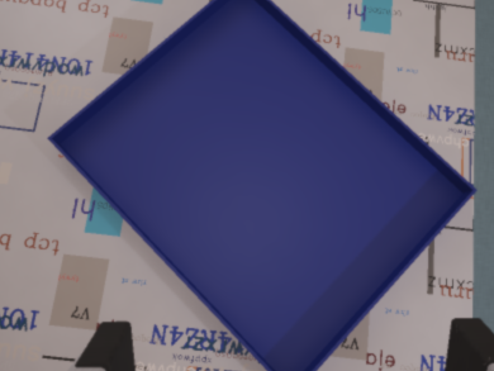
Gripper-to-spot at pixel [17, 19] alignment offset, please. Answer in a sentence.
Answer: Translate 222 mm to the left and 128 mm up.
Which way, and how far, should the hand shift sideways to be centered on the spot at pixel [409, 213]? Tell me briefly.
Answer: About 118 mm to the right, I think.
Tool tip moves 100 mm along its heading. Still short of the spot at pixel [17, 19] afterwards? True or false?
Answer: true
